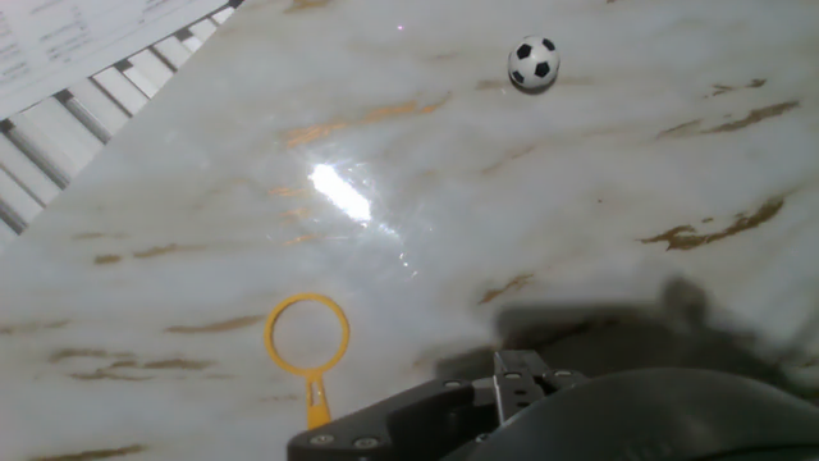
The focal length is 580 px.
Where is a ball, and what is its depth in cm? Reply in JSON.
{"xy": [532, 56], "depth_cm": 39.7}
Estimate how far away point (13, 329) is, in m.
0.421
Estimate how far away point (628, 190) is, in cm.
42.7
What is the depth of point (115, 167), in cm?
42.3
